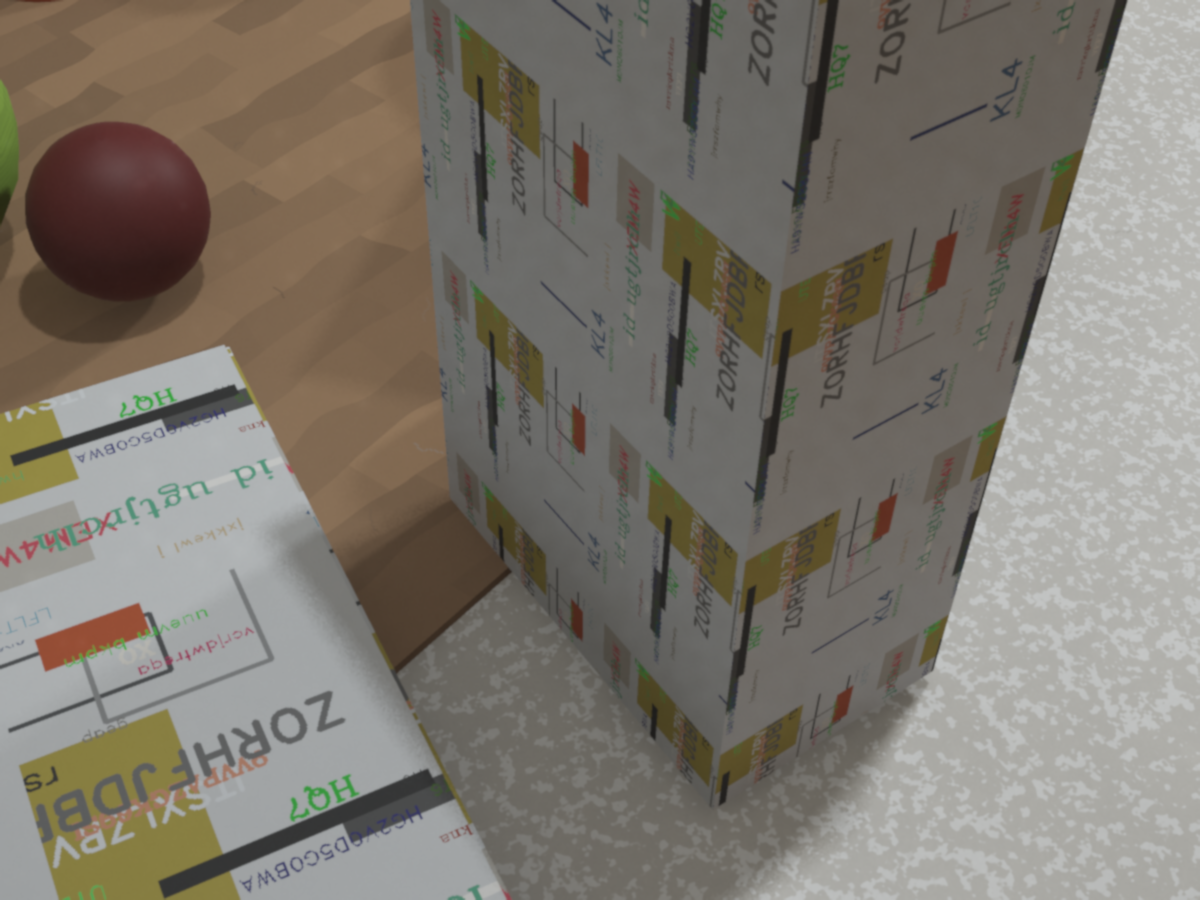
**what is distance of the ball at pixel <117, 211> to the camera
Measure in mm. Number only.**
368

**Find the distance between the spot at pixel <822, 654> and the camera. Measure in mm. Number only.**
285

**What's the straight distance from the spot at pixel <1021, 101> over to the ball at pixel <117, 211>? Measure in mm. Number only.**
232

**Give me the range from the camera to the spot at pixel <441, 156>. Measure in mm. Number only.**
279

**Need depth of the spot at pixel <1021, 101> from the camera. Measure in mm. Number only.**
211

**Would you say the spot at pixel <771, 355> sits under 400 mm away from the camera? True or false?**
true

**Depth of the spot at pixel <75, 383> from the viewer? Measure in mm. Number only.**
378

**Which one is closer to the lens, the spot at pixel <1068, 5> or the spot at pixel <729, 588>, in this image?**
spot at pixel <1068, 5>

